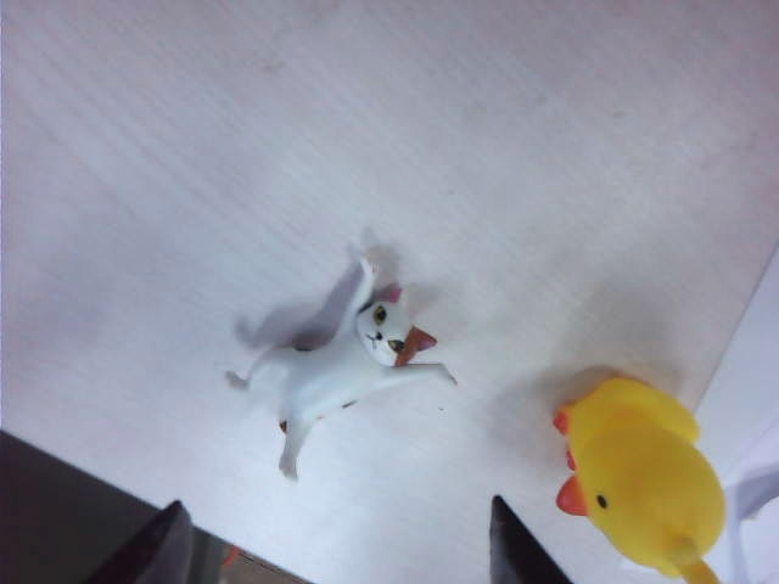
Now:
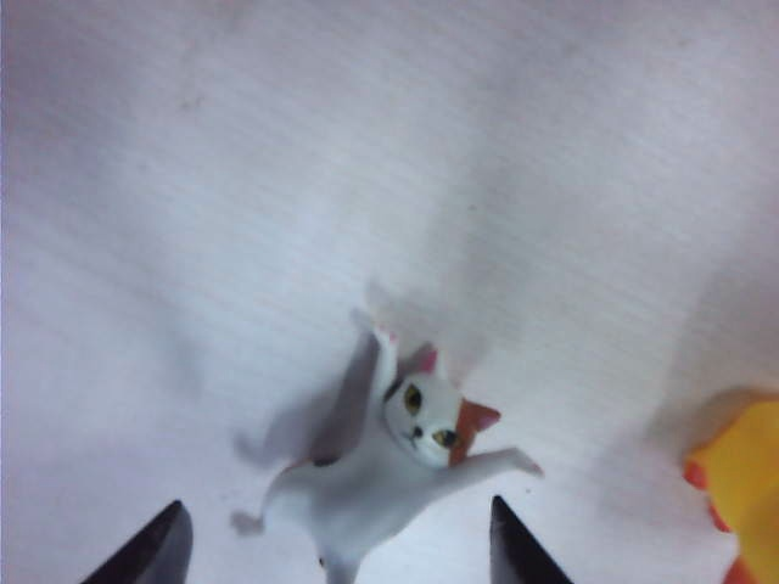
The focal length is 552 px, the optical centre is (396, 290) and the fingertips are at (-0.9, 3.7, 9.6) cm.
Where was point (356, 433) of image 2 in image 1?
[332, 332]
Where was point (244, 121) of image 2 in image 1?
[307, 89]
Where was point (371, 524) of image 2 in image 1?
[329, 398]
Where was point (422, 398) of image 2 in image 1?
[386, 315]
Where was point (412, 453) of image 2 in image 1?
[370, 351]
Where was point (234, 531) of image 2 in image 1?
[227, 382]
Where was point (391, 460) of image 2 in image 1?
[354, 353]
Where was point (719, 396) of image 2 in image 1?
[591, 369]
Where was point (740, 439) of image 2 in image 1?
[596, 400]
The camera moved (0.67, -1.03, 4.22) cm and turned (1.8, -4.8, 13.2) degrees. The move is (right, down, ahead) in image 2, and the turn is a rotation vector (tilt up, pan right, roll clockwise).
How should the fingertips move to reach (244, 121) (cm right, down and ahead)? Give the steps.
Match in image 1: (307, 89)
Lens distortion: small
Without the rotation = (307, 89) rotated by (-1.8, 4.8, -13.2) degrees = (314, 130)
Disparity in x = 314 − 244 = 70 px
Pixels from centre = 314 − 396 = -82 px
Depth = (focal length × move right − pixels from centre × move ahead) / disparity = (552 × 0.67 − (-82) × 4.22) / 70 = (369.84 − (-346.04)) / 70 = 715.88 / 70 = 10.2 cm
Right of the camera = (x − centre x) × depth / focal length = (244 − 396) × 10.2 / 552 = -2.8 cm
Down from the camera = (y − centre y) × depth / focal length = (121 − 290) × 10.2 / 552 = -3.1 cm
From the fingertips = (right, down, depth) − fingertips = (-2.8, -3.1, 10.2) − (-0.9, 3.7, 9.6) = (-1.9, -6.8, 0.6) cm
Is that point where the fingertips would close? no
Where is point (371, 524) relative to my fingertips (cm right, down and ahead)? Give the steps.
Match in image 1: (329, 398)
Lens distortion: small
Without the rotation = (329, 398) rotated by (-1.8, 4.8, -13.2) degrees = (403, 423)
Disparity in y = 423 − 524 = -101 px
Pixels from centre = 423 − 290 = 133 px
Depth = (focal length × move down − pixels from centre × move ahead) / disparity = (552 × (-1.03) − 133 × 4.22) / (-101) = (-568.56 − 561.26) / (-101) = -1129.82 / (-101) = 11.2 cm
Right of the camera = (x − centre x) × depth / focal length = (371 − 396) × 11.2 / 552 = -0.5 cm
Down from the camera = (y − centre y) × depth / focal length = (524 − 290) × 11.2 / 552 = 4.7 cm
From the fingertips = (right, down, depth) − fingertips = (-0.5, 4.7, 11.2) − (-0.9, 3.7, 9.6) = (0.4, 1.0, 1.6) cm
Is that point where the fingertips would close? maybe
